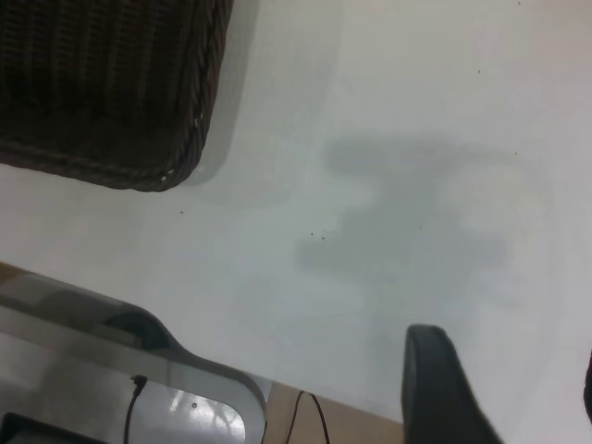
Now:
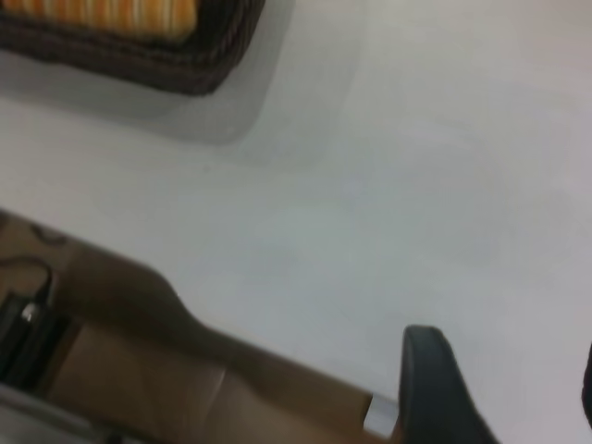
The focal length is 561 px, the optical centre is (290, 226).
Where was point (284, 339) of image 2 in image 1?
[266, 366]
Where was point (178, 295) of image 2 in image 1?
[170, 333]
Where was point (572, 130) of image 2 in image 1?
[551, 149]
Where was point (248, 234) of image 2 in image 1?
[227, 274]
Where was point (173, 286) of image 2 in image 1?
[165, 325]
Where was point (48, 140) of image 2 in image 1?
[24, 189]
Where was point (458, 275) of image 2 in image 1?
[422, 303]
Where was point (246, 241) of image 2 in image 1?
[226, 281]
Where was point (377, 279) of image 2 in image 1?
[348, 311]
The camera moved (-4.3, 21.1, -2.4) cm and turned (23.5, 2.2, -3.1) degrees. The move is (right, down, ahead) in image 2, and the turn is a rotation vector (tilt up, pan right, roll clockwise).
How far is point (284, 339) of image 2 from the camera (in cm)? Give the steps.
Same point in image 1: (266, 366)
Lens distortion: small
With the camera's turn undone = (266, 366) rotated by (-23.5, -2.2, 3.1) degrees = (220, 655)
Disparity in y = 655 - 339 = 316 px
Pixels from centre = 655 - 226 = 429 px
Depth = (focal length * move down - pixels from centre * move ahead) / disparity = (561 * 21.1 - 429 * (-2.4)) / 316 = (11837.1 - (-1029.6)) / 316 = 12866.7 / 316 = 40.7 cm
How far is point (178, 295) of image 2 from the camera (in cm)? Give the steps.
Same point in image 1: (170, 333)
Lens distortion: small
With the camera's turn undone = (170, 333) rotated by (-23.5, -2.2, 3.1) degrees = (108, 602)
Disparity in y = 602 - 295 = 307 px
Pixels from centre = 602 - 226 = 376 px
Depth = (focal length * move down - pixels from centre * move ahead) / disparity = (561 * 21.1 - 376 * (-2.4)) / 307 = (11837.1 - (-902.4)) / 307 = 12739.5 / 307 = 41.5 cm
